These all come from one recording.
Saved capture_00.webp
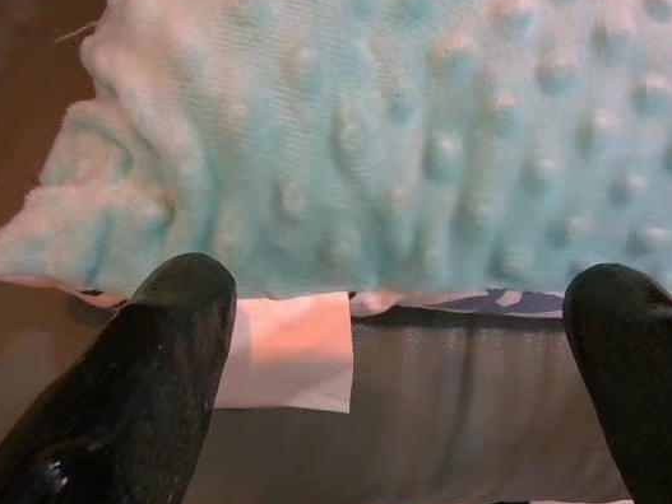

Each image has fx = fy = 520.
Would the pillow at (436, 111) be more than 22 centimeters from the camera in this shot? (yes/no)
No
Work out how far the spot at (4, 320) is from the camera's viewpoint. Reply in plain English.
In this image, the depth of the spot at (4, 320) is roughly 18.2 centimeters.
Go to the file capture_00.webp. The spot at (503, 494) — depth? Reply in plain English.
The spot at (503, 494) appears at a camera distance of 21.6 centimeters.
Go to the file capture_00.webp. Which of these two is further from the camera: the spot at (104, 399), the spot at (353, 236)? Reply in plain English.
Between the spot at (353, 236) and the spot at (104, 399), the one that lies farther from the camera is the spot at (353, 236).
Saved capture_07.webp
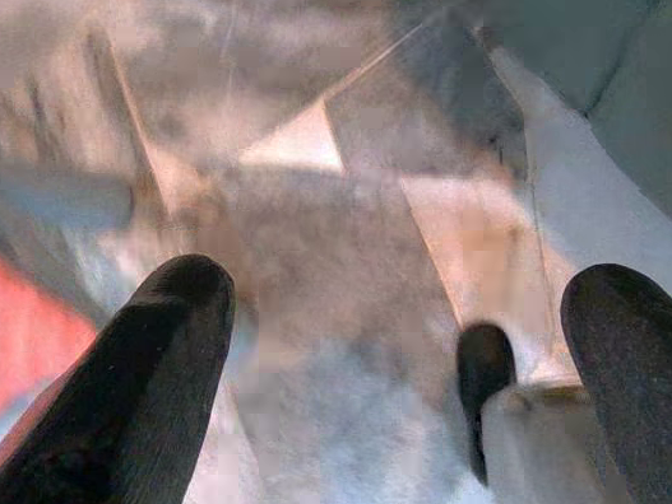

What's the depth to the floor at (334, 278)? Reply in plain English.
The floor at (334, 278) sits 67.2 centimeters from the camera.
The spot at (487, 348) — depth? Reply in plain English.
In camera coordinates, the spot at (487, 348) has a depth of 61.8 centimeters.
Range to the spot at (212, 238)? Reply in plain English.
Measured from the camera, the spot at (212, 238) is 71.8 centimeters away.
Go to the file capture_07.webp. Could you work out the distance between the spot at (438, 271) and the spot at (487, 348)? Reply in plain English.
Between the spot at (438, 271) and the spot at (487, 348), the distance is 11.0 centimeters.
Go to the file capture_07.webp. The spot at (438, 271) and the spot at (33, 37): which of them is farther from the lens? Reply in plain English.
Out of the spot at (438, 271) and the spot at (33, 37), the one further from the camera is the spot at (33, 37).
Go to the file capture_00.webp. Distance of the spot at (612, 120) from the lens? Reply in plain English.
The photo places the spot at (612, 120) at a depth of 12.5 centimeters.
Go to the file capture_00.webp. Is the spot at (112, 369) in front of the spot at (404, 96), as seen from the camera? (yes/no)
Yes
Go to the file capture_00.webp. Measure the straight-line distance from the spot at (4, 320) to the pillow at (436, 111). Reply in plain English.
In the real scene, the spot at (4, 320) and the pillow at (436, 111) are separated by 15.9 centimeters, point to point.
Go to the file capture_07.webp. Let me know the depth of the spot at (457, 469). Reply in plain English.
The spot at (457, 469) has a depth from the camera of 61.5 centimeters.
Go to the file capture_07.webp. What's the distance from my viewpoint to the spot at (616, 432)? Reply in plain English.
The spot at (616, 432) lies at roughly 8.0 centimeters from the camera.
